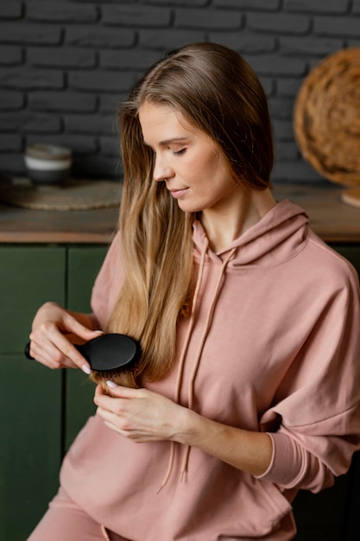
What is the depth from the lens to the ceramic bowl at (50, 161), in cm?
206.8
